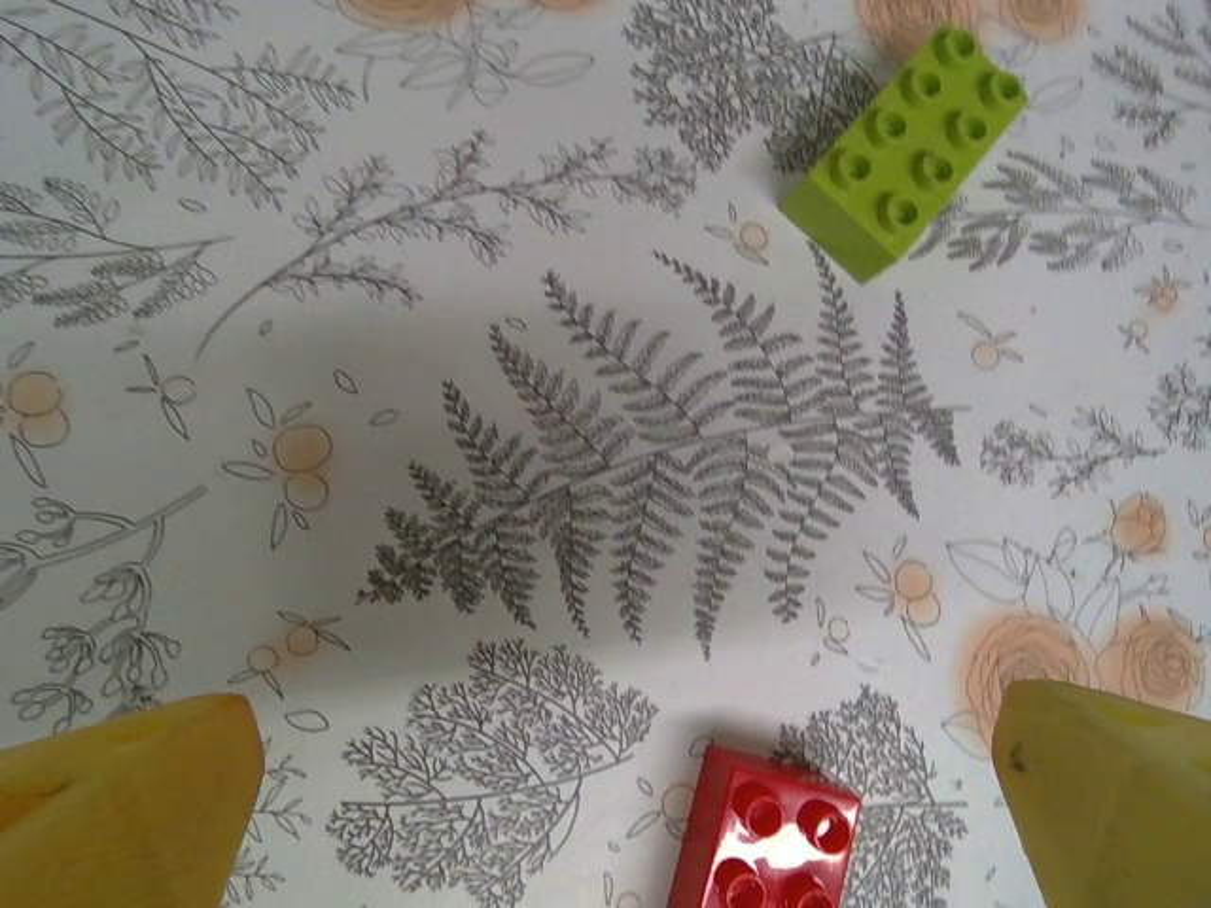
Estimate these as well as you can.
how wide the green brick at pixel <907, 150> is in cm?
It's about 3.1 centimetres across.
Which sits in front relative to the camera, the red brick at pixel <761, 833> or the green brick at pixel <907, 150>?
Closer: the red brick
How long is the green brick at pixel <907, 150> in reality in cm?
I make the green brick at pixel <907, 150> about 6.6 centimetres.
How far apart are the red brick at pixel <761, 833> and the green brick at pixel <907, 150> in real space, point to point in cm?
Roughly 16.6 centimetres in a straight line.
